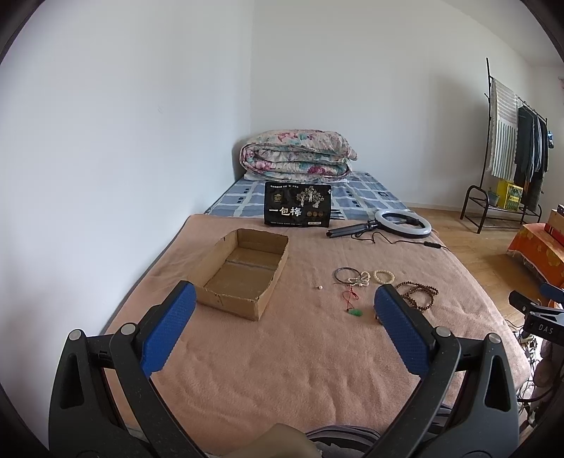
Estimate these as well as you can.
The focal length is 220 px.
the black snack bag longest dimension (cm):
23
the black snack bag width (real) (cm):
15
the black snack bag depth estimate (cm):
76
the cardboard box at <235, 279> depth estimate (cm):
51
